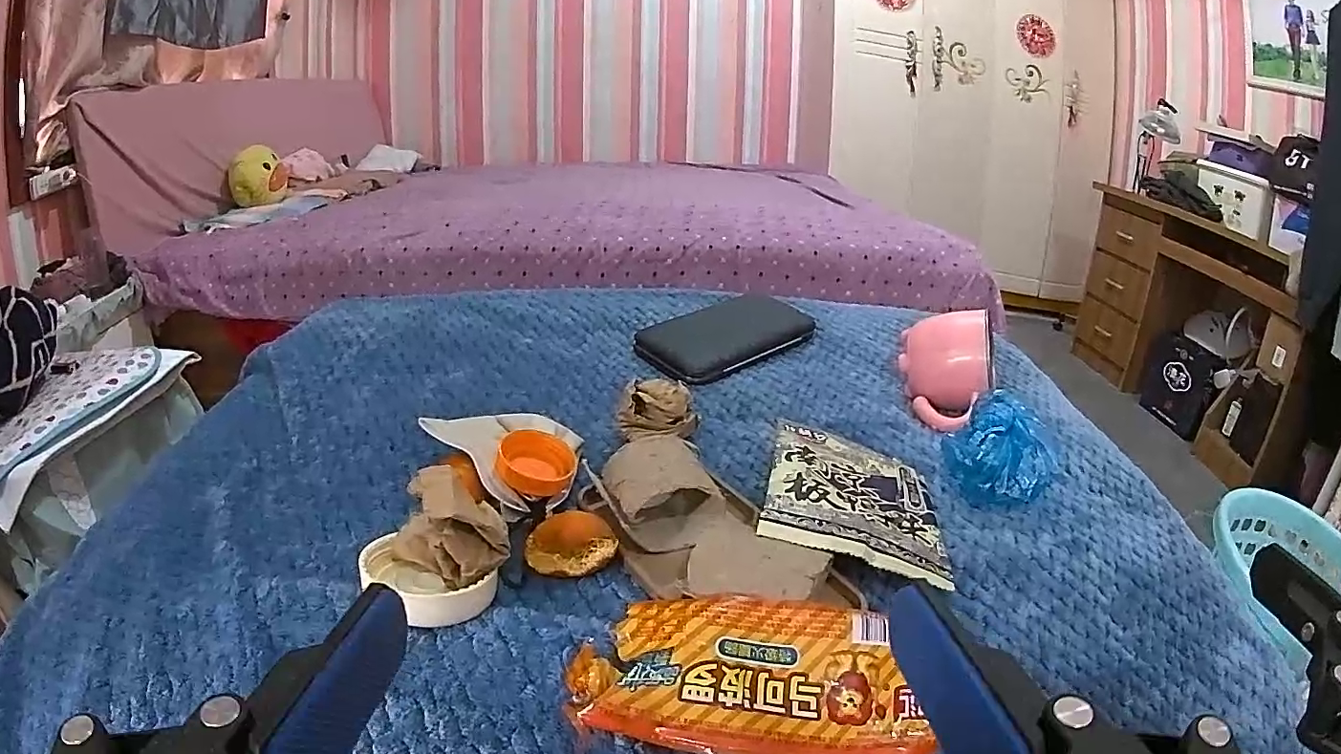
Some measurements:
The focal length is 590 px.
Prompt: Looking at the black phone at (726, 337), would the black-and-white snack bag at (851, 505) have to come closer to the camera or go farther from it to end up there?
Response: Farther.

Prompt: which direction does the orange cap at (532, 462) need to be dragged to reach the orange snack wrapper at (755, 696), right or left?
Response: Right.

Prompt: In the frame, which way do you look from the orange cap at (532, 462) to find the orange snack wrapper at (755, 696): down or up?
Response: Down.

Prompt: As seen in the frame, should the black phone at (726, 337) be carried up or down to reach the white cup at (430, 591)?
Response: Down.

